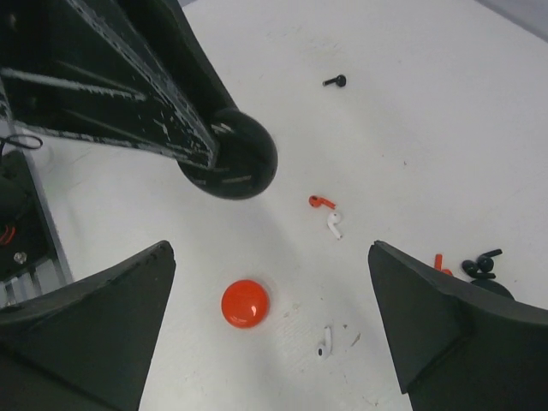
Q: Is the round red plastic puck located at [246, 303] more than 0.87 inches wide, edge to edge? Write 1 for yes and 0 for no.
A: 1
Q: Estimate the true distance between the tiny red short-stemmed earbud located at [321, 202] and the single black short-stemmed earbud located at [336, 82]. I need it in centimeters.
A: about 19.4 centimeters
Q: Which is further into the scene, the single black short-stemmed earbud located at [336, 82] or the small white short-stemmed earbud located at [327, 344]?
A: the single black short-stemmed earbud
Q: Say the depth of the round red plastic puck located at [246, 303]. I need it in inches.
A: about 13.4 inches
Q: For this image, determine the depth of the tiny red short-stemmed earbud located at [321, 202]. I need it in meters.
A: about 0.393 meters
